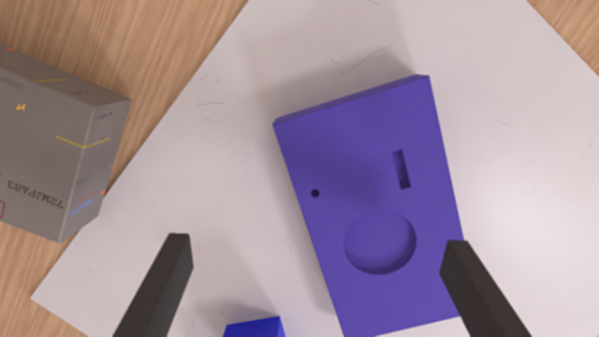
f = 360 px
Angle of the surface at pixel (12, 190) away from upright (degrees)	90
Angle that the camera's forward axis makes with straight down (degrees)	16
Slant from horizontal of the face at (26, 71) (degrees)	90
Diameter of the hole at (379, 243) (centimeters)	4
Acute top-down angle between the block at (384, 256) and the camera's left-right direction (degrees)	72
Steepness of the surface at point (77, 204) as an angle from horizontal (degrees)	90
